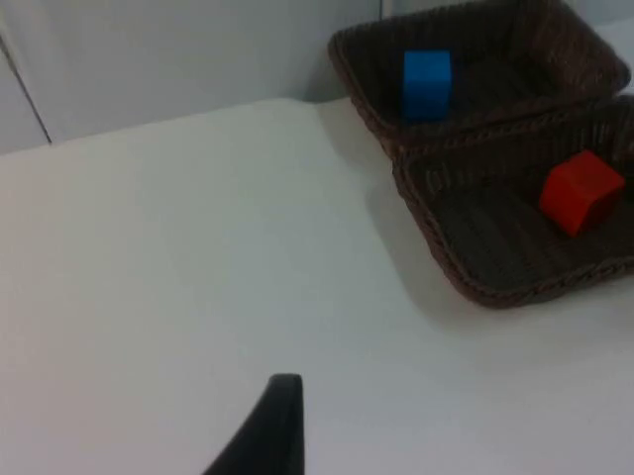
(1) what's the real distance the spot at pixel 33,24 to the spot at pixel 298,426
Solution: The distance is about 61.7 centimeters.
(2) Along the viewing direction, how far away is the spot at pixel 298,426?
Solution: The camera is 9.6 centimeters from the spot at pixel 298,426.
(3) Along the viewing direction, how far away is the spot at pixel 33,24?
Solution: About 59.1 centimeters from the camera.
